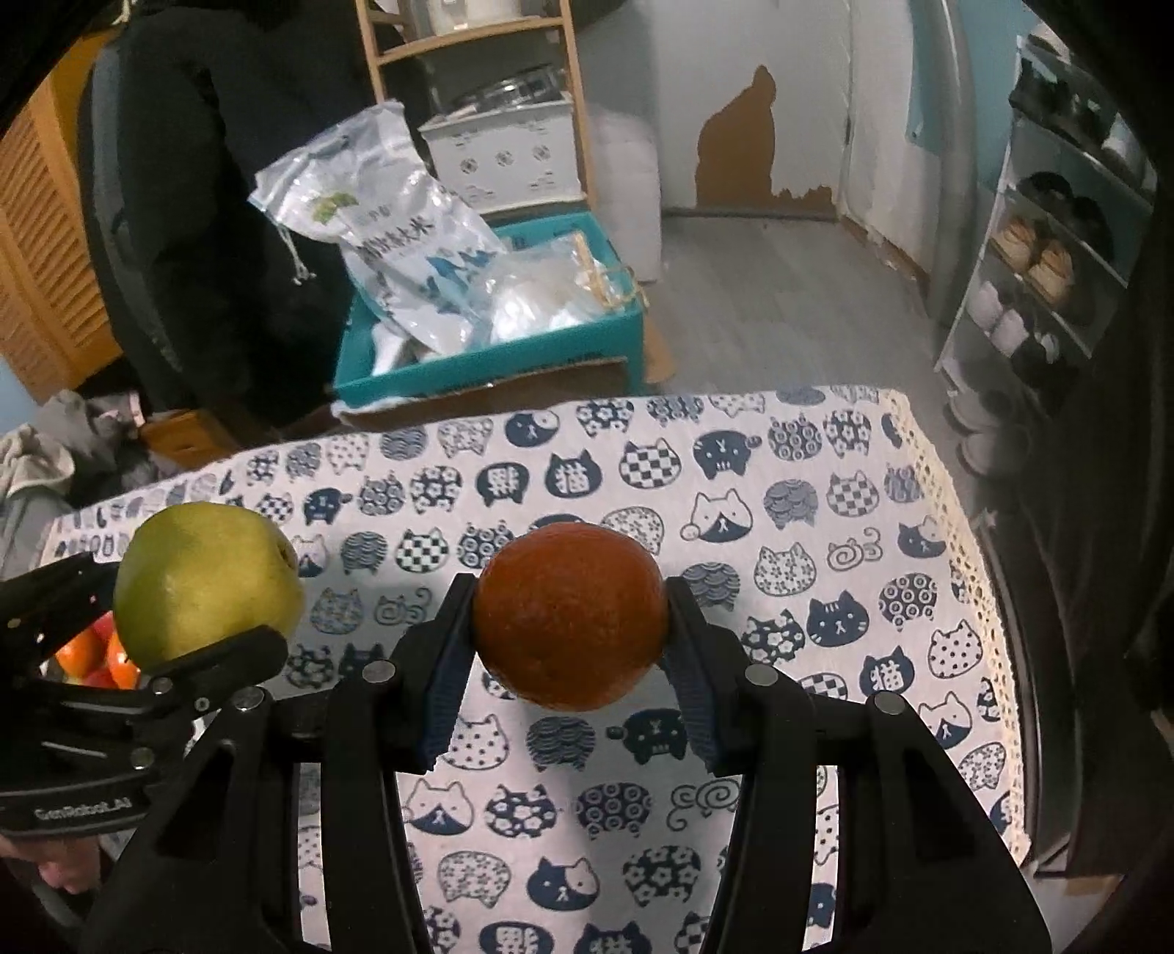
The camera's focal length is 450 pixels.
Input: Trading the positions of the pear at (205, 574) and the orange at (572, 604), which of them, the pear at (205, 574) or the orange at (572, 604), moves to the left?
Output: The orange.
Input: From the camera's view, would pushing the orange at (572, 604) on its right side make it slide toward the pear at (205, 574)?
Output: Yes.
